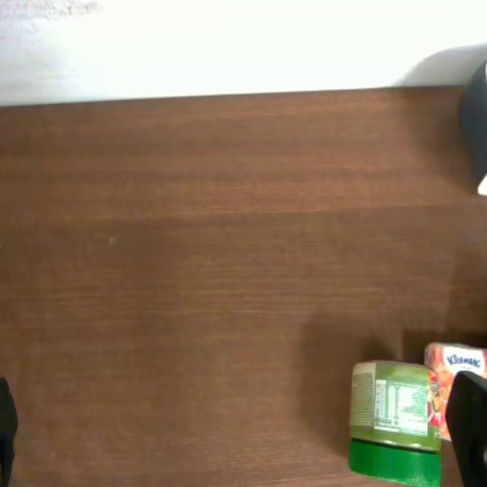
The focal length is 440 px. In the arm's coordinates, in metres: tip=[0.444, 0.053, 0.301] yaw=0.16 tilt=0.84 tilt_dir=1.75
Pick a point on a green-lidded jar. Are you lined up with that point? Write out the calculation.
Green-lidded jar: at (392, 425)
Spot straight below the gripper: (240, 414)
Offset right in the image: about 0.111 m
Offset up in the image: about -0.007 m
Image right, in the arm's axes = (cos(yaw), sin(yaw)) = (cos(0.16), sin(0.16)) = (0.987, 0.159)
Image up, in the arm's axes = (-sin(yaw), cos(yaw)) = (-0.159, 0.987)
Move = offset right * image right + offset up * image up = 0.111 * (0.987, 0.159) + (-0.007) * (-0.159, 0.987) = (0.111, 0.011) m
Goal = tip + move = (0.444, 0.053) + (0.111, 0.011) = (0.555, 0.064) m
Distance to move = sqrt(0.111^2 + 0.011^2) = 0.112 m
Lined up (within 0.02 m)? 0.112 >= 0.02, so no
